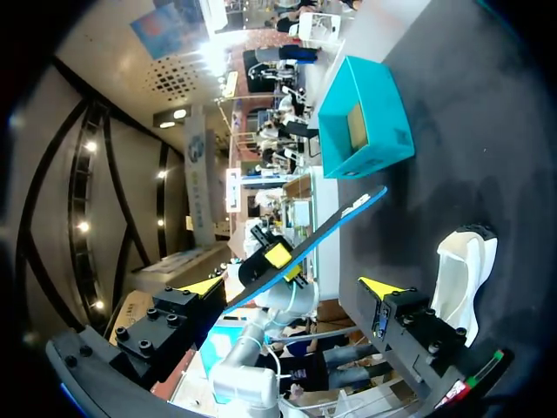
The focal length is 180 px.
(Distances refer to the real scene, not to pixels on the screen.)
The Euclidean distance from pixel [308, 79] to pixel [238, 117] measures 311cm.
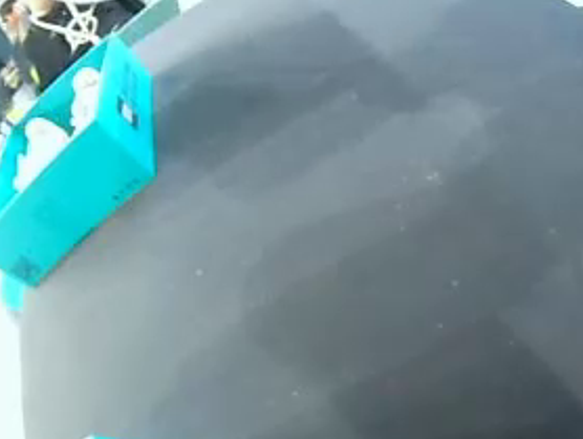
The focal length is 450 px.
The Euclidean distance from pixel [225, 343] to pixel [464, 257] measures 24cm.
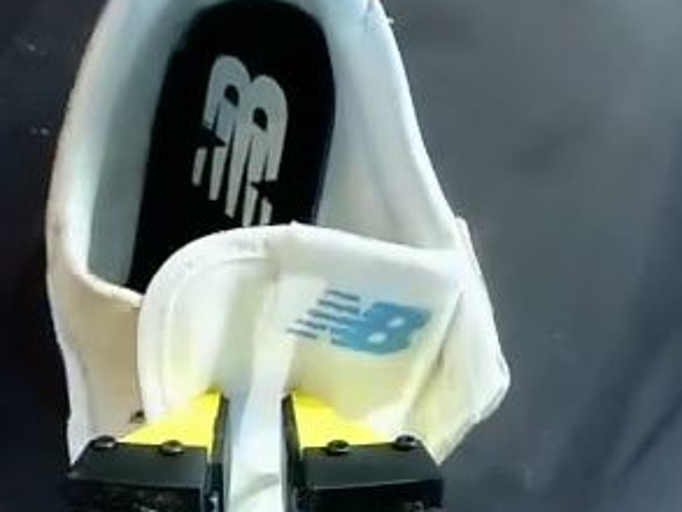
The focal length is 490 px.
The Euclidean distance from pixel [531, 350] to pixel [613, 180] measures 10cm.
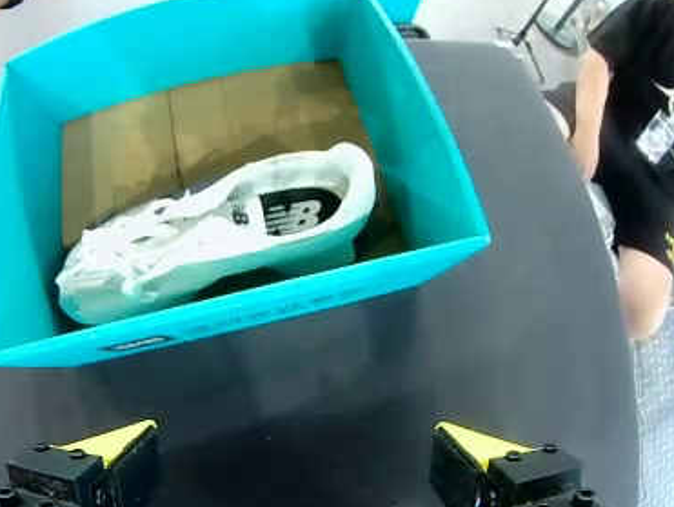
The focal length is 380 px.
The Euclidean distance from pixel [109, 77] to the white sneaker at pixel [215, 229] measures 26cm.
